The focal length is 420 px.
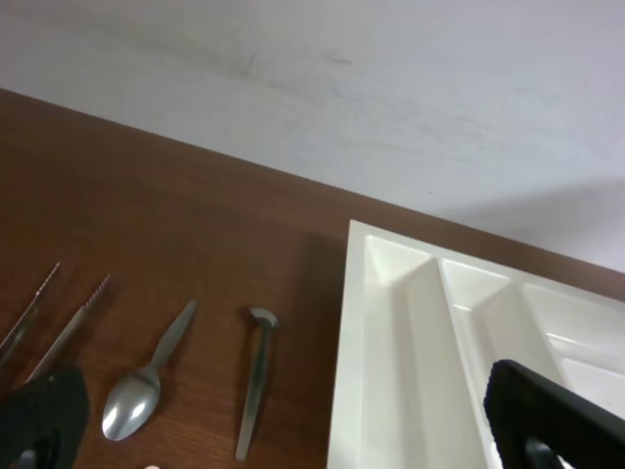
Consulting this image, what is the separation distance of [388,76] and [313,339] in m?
0.365

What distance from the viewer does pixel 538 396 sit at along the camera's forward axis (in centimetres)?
7.9

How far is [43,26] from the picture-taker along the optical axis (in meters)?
0.556

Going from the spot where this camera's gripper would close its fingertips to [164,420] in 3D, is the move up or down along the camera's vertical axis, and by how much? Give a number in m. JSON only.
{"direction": "down", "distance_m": 0.081}

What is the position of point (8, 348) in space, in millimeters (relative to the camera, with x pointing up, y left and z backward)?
(-75, 199, -264)

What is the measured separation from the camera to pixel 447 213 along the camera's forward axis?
63.1 cm

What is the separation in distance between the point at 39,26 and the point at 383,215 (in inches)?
21.21

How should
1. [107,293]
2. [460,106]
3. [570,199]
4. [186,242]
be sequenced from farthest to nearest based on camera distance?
[570,199]
[460,106]
[186,242]
[107,293]

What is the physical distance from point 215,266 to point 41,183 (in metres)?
0.214

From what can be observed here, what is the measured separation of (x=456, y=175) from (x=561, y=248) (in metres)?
0.200

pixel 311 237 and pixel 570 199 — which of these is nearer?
pixel 311 237

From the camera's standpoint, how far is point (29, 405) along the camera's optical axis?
0.238 feet

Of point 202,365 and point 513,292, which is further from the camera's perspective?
point 513,292

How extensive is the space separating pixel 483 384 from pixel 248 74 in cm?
45.9

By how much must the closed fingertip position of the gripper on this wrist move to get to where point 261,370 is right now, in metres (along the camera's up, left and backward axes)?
(-0.065, 0.032, -0.212)

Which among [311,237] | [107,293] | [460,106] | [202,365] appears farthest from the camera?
[460,106]

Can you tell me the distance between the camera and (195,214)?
0.461m

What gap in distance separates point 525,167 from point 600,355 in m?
0.258

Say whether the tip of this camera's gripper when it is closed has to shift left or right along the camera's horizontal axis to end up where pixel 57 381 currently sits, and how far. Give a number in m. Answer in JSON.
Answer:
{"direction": "left", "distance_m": 0.045}

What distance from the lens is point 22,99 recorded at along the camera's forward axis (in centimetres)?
58.5

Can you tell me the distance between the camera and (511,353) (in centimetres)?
38.6

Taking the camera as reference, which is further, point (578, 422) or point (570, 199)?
point (570, 199)

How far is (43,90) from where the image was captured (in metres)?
0.597

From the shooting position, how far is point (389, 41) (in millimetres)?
530

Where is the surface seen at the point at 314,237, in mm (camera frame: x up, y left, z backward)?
(-4, -2, -489)

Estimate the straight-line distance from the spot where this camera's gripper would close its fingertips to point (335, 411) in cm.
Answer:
15.5

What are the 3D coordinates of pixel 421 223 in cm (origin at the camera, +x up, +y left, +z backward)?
(1.5, -15.1, -59.8)
